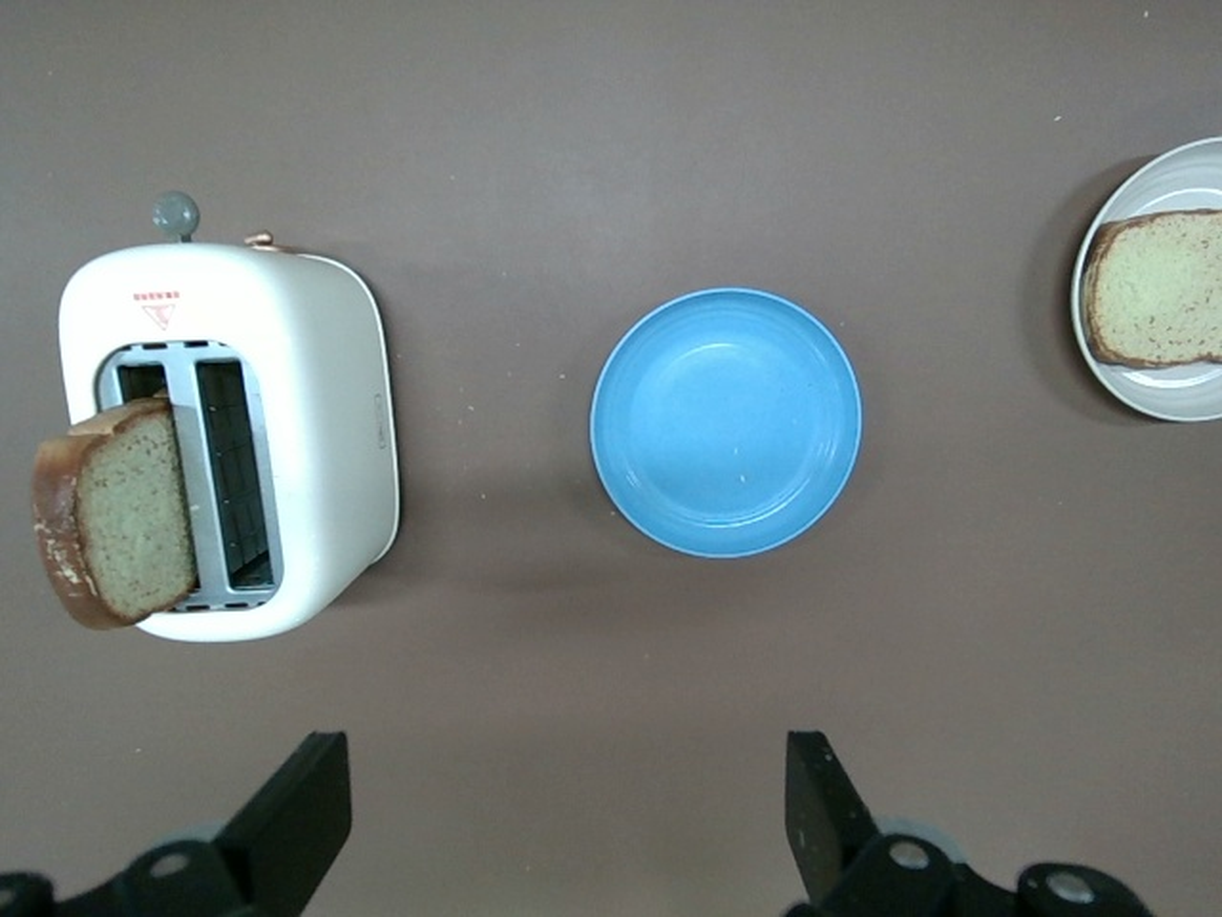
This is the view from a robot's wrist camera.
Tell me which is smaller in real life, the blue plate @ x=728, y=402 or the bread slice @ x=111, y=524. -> bread slice
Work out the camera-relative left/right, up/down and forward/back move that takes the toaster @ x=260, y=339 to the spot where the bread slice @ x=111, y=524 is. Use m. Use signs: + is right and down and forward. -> -0.055, 0.095, -0.036
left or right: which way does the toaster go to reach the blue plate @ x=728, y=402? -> right
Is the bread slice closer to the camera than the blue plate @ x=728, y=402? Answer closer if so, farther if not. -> closer
